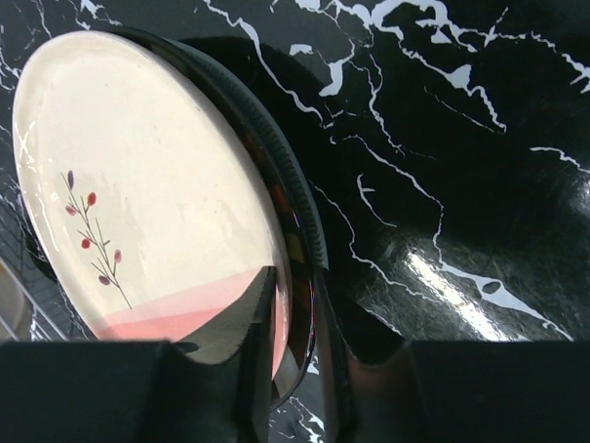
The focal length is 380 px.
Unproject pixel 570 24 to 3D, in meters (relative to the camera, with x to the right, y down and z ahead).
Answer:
(0.083, -0.060, 0.114)

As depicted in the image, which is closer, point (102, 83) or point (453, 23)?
point (453, 23)

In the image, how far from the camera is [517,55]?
0.12 metres

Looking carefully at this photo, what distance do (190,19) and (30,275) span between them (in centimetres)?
36.9

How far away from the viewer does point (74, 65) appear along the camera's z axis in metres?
0.18

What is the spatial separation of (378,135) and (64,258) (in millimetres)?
224

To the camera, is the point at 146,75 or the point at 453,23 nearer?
the point at 453,23

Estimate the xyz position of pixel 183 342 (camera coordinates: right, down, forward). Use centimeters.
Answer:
(-2.3, 2.5, 7.8)

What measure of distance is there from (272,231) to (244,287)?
0.125 ft

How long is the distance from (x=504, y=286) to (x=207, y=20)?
0.18m

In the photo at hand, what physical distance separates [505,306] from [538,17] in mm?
104

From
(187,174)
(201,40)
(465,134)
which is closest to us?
(465,134)

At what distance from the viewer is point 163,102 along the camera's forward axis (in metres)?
0.15

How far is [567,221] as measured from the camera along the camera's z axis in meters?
0.13

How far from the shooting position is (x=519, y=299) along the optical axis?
0.482 ft

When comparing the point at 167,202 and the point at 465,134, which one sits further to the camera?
the point at 167,202

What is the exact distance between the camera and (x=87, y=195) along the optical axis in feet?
0.71

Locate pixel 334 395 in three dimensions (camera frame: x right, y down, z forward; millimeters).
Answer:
(9, 38, 83)

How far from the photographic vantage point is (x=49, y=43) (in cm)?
17.3

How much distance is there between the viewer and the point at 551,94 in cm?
12.2

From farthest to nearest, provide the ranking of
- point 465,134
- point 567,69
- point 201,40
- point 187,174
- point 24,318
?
point 24,318, point 201,40, point 187,174, point 465,134, point 567,69

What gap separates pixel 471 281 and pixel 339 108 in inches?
3.56

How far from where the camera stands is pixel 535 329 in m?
0.15
